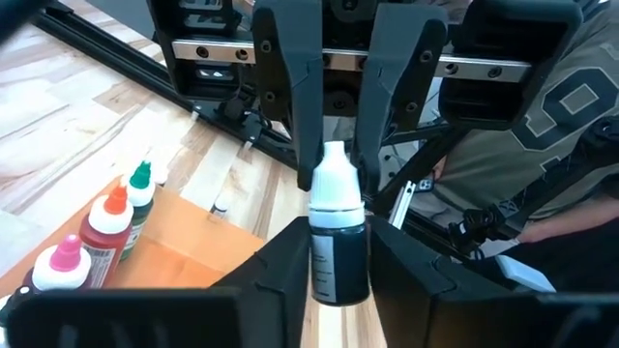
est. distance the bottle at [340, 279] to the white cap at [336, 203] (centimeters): 2
